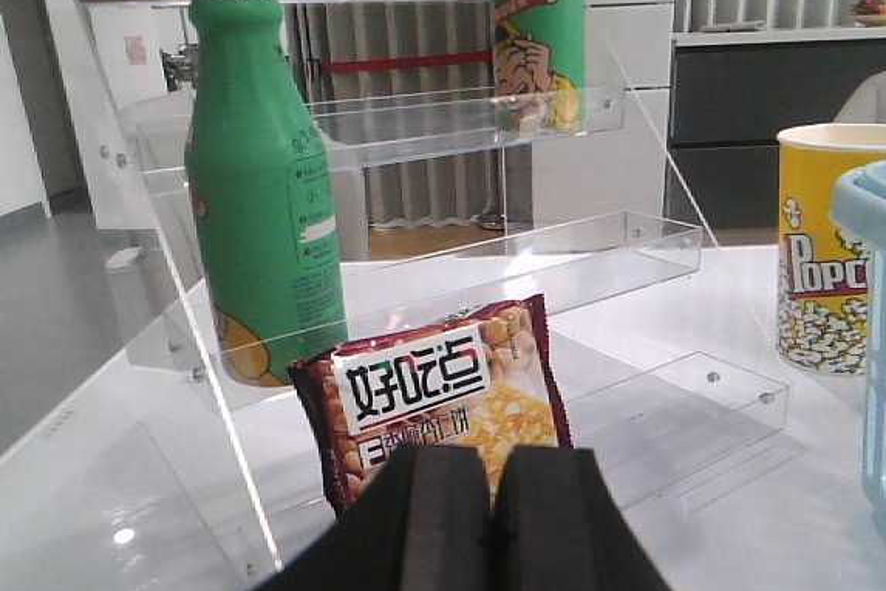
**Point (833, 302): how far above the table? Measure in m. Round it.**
0.06 metres

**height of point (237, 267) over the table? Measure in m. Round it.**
0.16 metres

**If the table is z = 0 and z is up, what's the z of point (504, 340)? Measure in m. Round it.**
0.11 metres

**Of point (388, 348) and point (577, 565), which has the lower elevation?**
point (388, 348)

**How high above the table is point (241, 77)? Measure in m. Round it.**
0.25 metres

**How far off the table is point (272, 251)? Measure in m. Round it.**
0.17 metres

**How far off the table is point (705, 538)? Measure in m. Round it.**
0.00 metres

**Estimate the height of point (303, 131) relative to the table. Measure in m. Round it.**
0.22 metres

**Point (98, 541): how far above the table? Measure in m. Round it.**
0.00 metres

